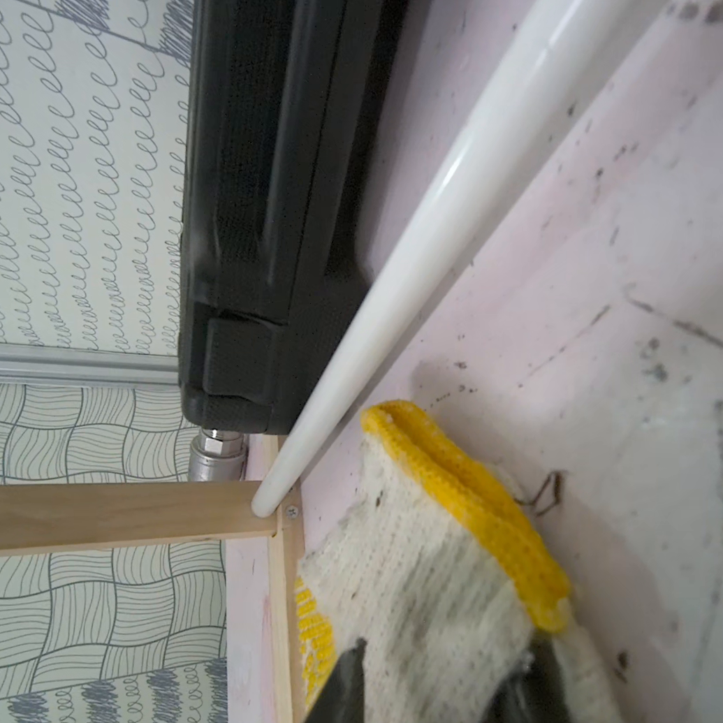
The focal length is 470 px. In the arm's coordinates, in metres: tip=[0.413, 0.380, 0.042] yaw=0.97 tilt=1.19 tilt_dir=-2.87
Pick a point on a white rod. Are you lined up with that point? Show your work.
White rod: pixel (568, 24)
Where the gripper would land, going straight down: (427, 671)
Gap right in the picture ≈ 0.048 m
Gap up in the picture ≈ 0.096 m
Picture right, in the arm's axes = (cos(yaw), sin(yaw)) = (cos(0.97), sin(0.97)) = (0.565, 0.825)
Picture up, in the arm's axes = (-sin(yaw), cos(yaw)) = (-0.825, 0.565)
Move = gap right × picture right + gap up × picture up = 0.048 × (0.565, 0.825) + 0.096 × (-0.825, 0.565) = (-0.052, 0.094) m
New position = tip + move = (0.413, 0.380) + (-0.052, 0.094) = (0.361, 0.474) m
Length of the move = √((-0.052)² + 0.094²) = 0.107 m
Lined up (within 0.02 m)? 0.107 ≥ 0.02, so no
